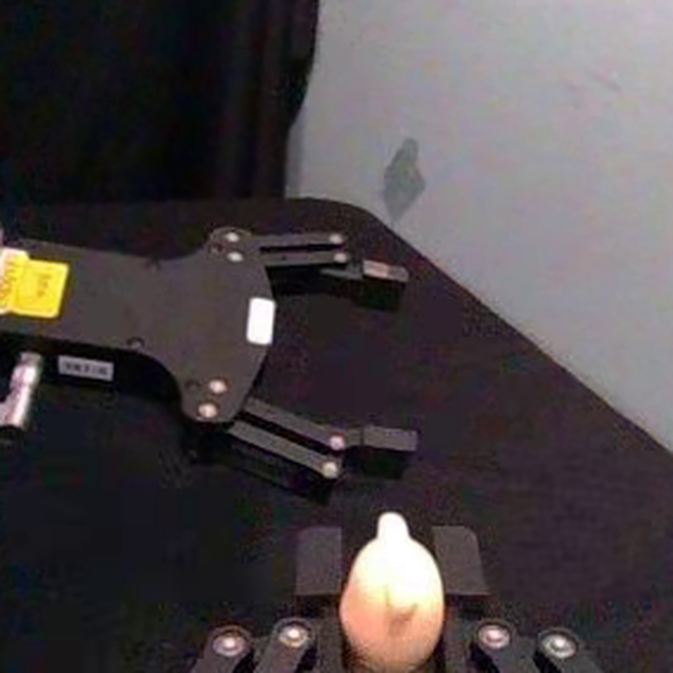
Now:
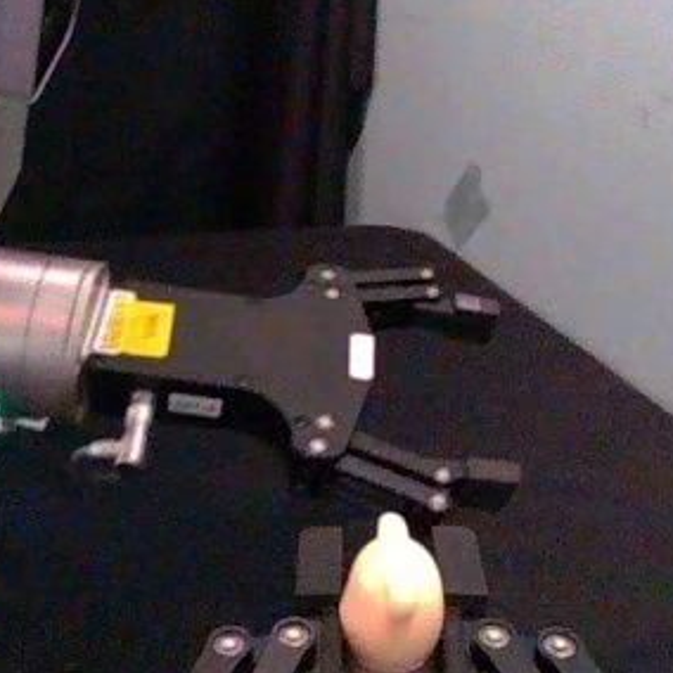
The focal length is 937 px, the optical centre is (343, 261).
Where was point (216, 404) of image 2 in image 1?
[107, 366]
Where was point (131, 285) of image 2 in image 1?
[24, 244]
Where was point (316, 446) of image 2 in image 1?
[206, 411]
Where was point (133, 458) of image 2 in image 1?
[17, 420]
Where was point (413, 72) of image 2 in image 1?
[353, 45]
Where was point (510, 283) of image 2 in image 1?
[441, 258]
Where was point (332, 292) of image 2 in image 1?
[235, 256]
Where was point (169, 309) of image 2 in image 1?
[62, 269]
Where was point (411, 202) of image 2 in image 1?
[349, 177]
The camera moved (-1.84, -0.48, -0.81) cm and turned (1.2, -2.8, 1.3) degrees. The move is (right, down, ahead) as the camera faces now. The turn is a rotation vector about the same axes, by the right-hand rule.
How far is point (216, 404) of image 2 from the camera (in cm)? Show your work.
Match in image 1: (107, 366)
Lens distortion: small
With the camera's turn undone = (107, 366) rotated by (-1.2, 2.8, -1.3) degrees = (157, 389)
Disparity in x = 157 − 216 = -59 px
Pixels from centre = 157 − 343 = -186 px
Depth = (focal length × move right − pixels from centre × move ahead) / disparity = (937 × (-1.84) − (-186) × (-0.81)) / (-59) = (-1724.08 − 150.66) / (-59) = -1874.74 / (-59) = 31.8 cm
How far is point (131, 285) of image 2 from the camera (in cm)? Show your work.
Match in image 1: (24, 244)
Lens distortion: small
With the camera's turn undone = (24, 244) rotated by (-1.2, 2.8, -1.3) degrees = (74, 270)
Disparity in x = 74 − 131 = -57 px
Pixels from centre = 74 − 343 = -269 px
Depth = (focal length × move right − pixels from centre × move ahead) / disparity = (937 × (-1.84) − (-269) × (-0.81)) / (-57) = (-1724.08 − 217.89) / (-57) = -1941.97 / (-57) = 34.1 cm
